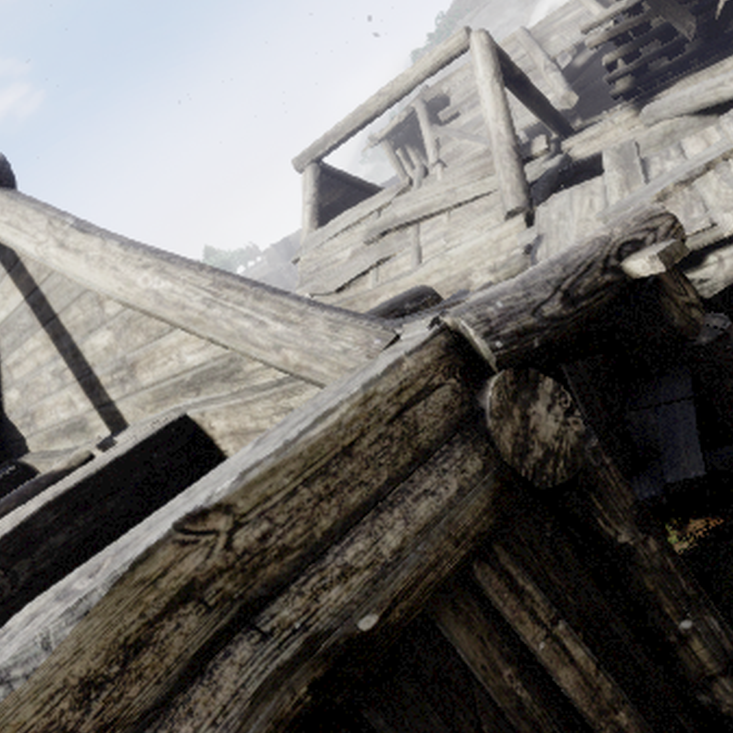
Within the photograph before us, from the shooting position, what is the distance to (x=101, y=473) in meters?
4.36

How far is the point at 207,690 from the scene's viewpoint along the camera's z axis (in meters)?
2.24

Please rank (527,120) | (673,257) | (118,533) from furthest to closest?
(527,120), (118,533), (673,257)

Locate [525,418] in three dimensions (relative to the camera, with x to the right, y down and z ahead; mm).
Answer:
(701, 210, 3188)

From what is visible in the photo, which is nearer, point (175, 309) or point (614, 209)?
point (175, 309)

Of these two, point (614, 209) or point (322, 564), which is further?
point (614, 209)

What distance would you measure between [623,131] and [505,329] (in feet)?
45.3

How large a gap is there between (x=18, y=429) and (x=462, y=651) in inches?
277

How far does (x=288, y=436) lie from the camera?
2640 millimetres

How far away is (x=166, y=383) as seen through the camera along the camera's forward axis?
5137mm

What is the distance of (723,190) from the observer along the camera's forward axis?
291 inches

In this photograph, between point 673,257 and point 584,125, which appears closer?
point 673,257

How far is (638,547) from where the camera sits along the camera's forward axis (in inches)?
139

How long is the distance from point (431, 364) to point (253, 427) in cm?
160

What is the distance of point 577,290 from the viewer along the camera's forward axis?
3712mm

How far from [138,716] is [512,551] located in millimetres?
1667

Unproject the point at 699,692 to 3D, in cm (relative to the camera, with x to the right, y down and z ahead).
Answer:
(160, 154, 369)

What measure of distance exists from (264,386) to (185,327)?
603 mm

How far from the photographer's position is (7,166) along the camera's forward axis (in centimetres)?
628

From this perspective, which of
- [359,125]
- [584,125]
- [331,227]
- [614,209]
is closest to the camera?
[614,209]

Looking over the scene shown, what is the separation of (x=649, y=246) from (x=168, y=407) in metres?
3.54

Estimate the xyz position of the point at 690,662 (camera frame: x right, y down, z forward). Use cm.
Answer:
(156, 140, 366)

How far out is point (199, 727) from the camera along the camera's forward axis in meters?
2.18
